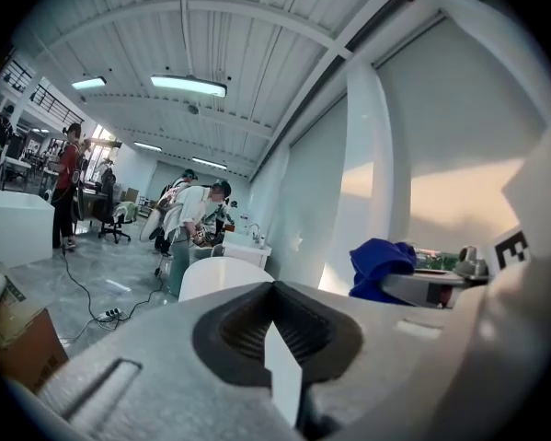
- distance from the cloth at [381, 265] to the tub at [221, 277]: 1.2 m
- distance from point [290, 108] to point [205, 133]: 2.4 m
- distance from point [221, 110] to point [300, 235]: 2.7 m
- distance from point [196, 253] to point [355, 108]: 3.3 m
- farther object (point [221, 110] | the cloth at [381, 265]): point [221, 110]
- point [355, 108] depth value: 0.7 m
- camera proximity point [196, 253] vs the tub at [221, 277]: the tub at [221, 277]
